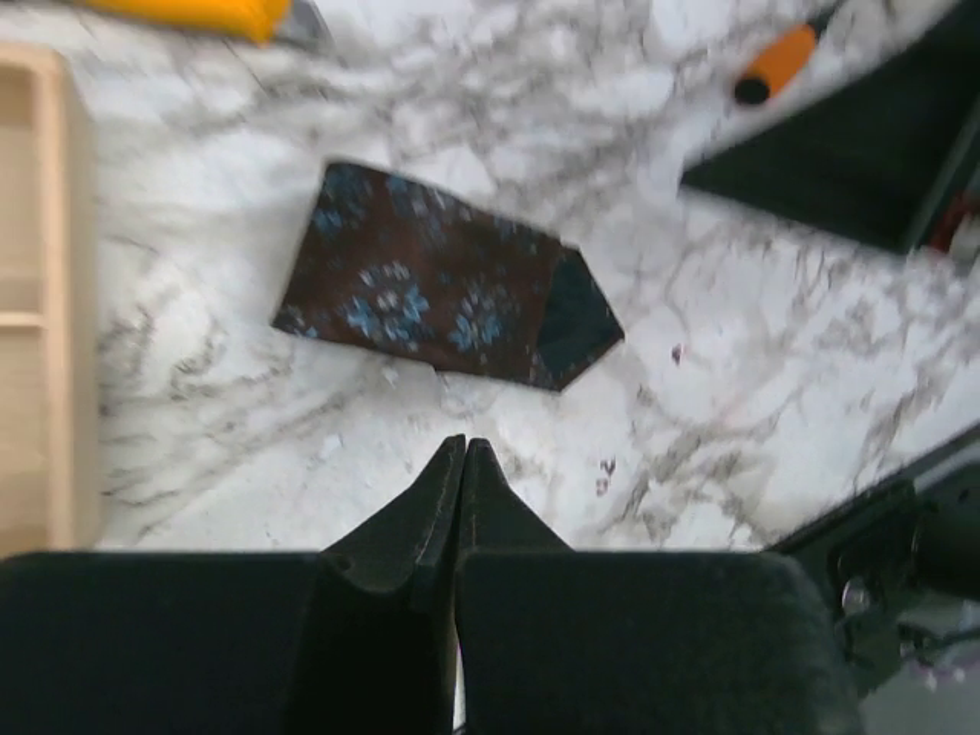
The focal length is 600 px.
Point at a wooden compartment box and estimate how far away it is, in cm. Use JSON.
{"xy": [49, 382], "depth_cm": 17.7}
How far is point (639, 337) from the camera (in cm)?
34.0
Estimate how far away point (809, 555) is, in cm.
39.7
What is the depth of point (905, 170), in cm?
18.4
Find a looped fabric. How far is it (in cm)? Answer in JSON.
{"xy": [414, 274], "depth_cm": 22.0}
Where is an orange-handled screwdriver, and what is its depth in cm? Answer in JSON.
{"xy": [787, 54], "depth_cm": 36.0}
